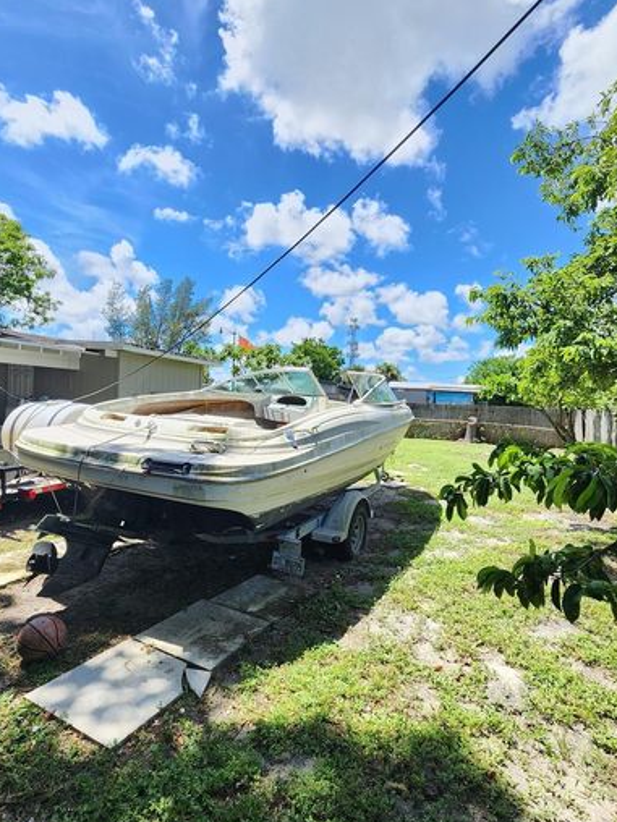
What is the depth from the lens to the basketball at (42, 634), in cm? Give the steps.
Opposite edges: (17, 637), (67, 637)
Physical size across the line of sight ≈ 30.2 cm
Apparent size = 67 - 17 = 50 px
Focal length ≈ 480 px
Distance from the camera = focal length · physical size / apparent size = 480 · 30.2 / 50 = 289.9 cm
